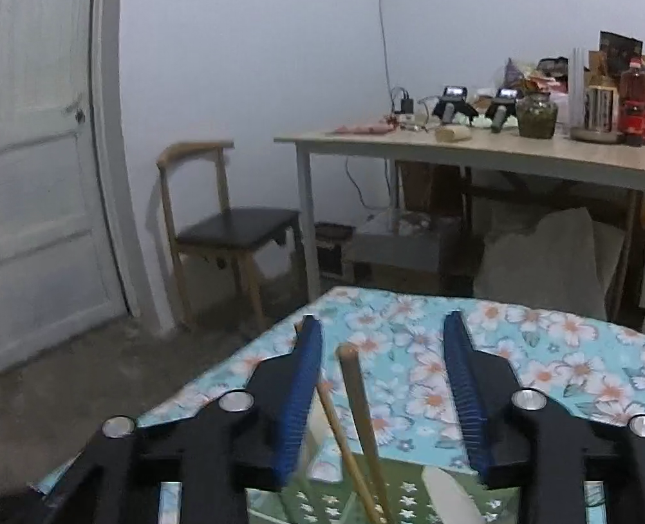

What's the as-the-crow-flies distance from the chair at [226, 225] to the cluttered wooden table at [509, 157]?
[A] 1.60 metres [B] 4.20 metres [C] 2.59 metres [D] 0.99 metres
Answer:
D
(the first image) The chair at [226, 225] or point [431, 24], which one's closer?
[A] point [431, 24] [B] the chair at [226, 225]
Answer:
B
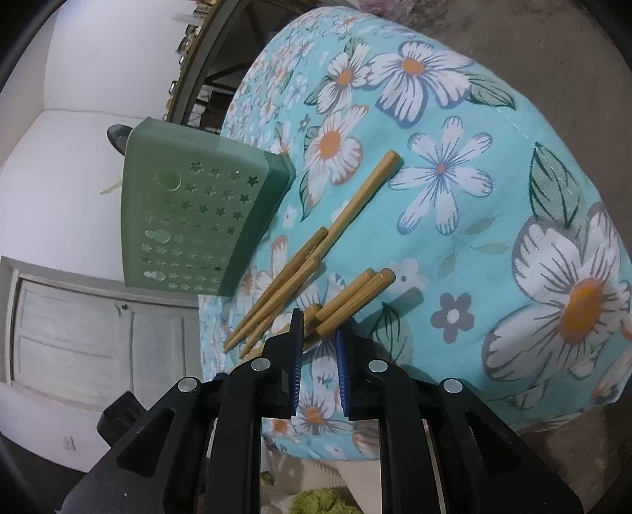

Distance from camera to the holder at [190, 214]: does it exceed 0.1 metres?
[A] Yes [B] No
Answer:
A
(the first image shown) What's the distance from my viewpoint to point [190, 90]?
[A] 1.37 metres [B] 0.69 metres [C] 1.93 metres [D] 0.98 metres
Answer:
A
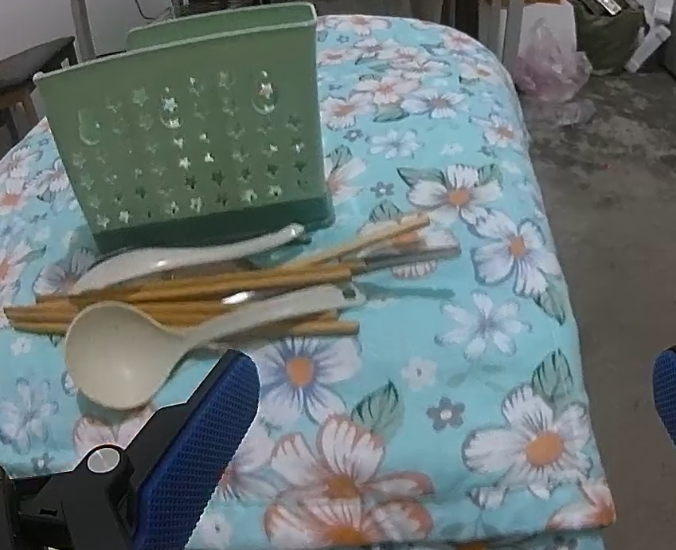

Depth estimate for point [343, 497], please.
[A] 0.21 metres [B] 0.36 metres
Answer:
A
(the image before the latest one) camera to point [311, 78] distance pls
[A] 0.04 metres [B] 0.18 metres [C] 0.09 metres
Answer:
B
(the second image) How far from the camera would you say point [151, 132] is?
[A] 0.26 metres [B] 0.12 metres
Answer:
B
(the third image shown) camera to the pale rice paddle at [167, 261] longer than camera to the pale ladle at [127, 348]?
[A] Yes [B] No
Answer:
A
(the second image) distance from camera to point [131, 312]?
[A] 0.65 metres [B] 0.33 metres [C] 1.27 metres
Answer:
C
